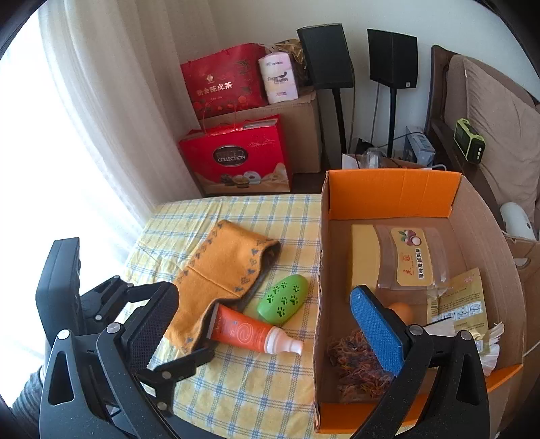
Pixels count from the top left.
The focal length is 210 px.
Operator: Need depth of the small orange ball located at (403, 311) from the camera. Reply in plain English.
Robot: The z-distance from the camera to the small orange ball located at (403, 311) is 177 millimeters.
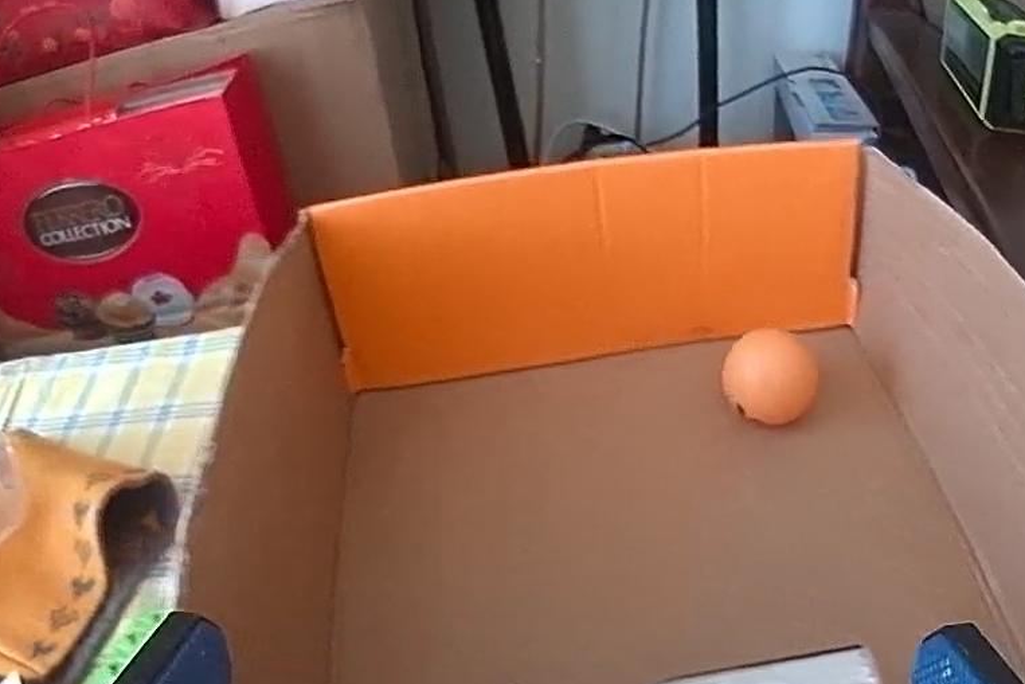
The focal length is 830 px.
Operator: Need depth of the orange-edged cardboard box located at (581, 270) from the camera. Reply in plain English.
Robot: The z-distance from the camera to the orange-edged cardboard box located at (581, 270) is 343 millimeters.
